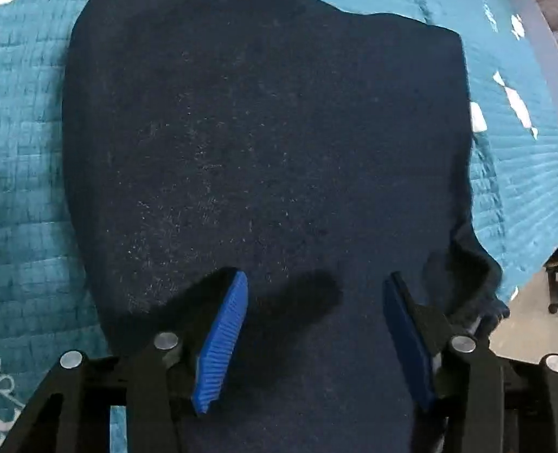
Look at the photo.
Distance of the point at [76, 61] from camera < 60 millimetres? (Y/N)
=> N
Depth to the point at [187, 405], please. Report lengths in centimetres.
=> It's roughly 6.5 centimetres from the lens.
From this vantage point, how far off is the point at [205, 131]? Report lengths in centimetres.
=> Looks like 15.4 centimetres.
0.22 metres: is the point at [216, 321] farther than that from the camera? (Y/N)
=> N
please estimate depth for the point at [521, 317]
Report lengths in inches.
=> It's roughly 46.4 inches from the lens.
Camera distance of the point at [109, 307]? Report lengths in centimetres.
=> Somewhere near 13.4 centimetres.
